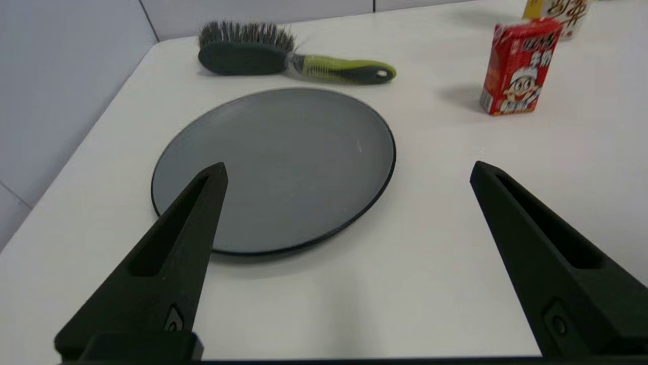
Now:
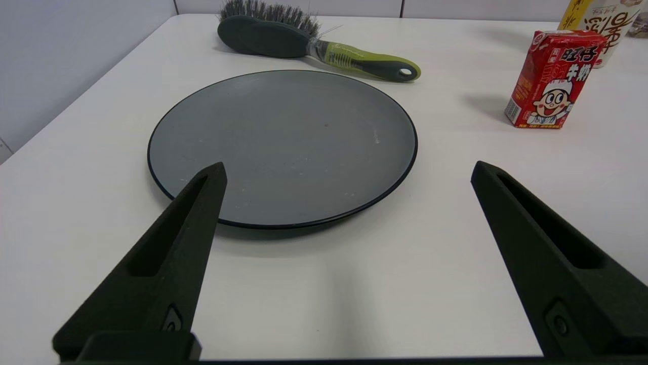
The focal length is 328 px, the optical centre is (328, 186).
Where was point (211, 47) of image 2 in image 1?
[194, 73]
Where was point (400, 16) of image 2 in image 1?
[373, 11]
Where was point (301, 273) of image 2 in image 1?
[302, 288]
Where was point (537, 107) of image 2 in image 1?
[508, 95]
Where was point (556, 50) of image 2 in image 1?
[516, 42]
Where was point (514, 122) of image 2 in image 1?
[489, 111]
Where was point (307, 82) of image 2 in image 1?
[288, 100]
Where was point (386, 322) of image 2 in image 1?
[379, 324]
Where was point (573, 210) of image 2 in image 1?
[546, 194]
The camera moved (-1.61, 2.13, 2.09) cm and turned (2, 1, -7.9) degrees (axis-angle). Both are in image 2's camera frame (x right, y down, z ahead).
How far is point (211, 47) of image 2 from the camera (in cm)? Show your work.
Same point in image 1: (194, 73)
Lens distortion: small
With the camera's turn undone = (194, 73) rotated by (-2, -1, 7.9) degrees = (205, 67)
Parallax in y = 67 − 47 = 20 px
Pixels from centre = 67 − 186 = -119 px
Depth = (focal length × move down − pixels from centre × move ahead) / parallax = (328 × 2.13 − (-119) × 2.09) / 20 = (698.64 − (-248.71)) / 20 = 947.35 / 20 = 47.4 cm
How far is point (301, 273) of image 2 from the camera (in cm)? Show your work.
Same point in image 1: (302, 288)
Lens distortion: small
With the camera's turn undone = (302, 288) rotated by (-2, -1, 7.9) degrees = (281, 296)
Parallax in y = 296 − 273 = 23 px
Pixels from centre = 296 − 186 = 110 px
Depth = (focal length × move down − pixels from centre × move ahead) / parallax = (328 × 2.13 − 110 × 2.09) / 23 = (698.64 − 229.9) / 23 = 468.74 / 23 = 20.4 cm
